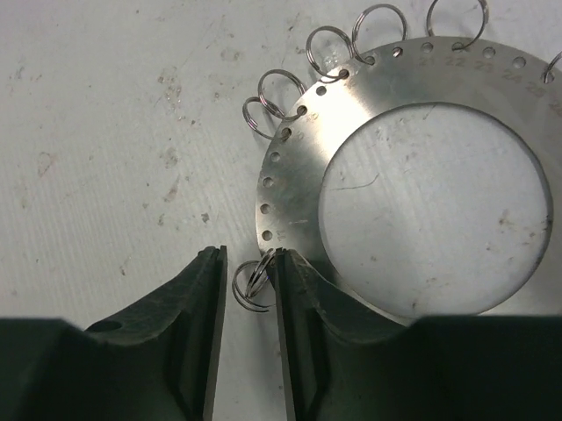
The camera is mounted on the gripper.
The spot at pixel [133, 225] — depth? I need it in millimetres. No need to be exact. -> 180
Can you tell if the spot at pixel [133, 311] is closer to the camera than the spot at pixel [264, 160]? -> yes
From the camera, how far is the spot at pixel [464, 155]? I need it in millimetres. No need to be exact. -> 155
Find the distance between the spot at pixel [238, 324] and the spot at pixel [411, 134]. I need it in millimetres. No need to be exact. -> 110
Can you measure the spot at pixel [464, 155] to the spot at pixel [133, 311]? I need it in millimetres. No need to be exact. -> 136
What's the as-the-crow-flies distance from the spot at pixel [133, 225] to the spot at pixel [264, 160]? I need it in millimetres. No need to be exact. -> 72
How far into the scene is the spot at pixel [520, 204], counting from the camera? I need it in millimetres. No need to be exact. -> 151
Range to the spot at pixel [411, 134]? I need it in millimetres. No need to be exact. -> 159
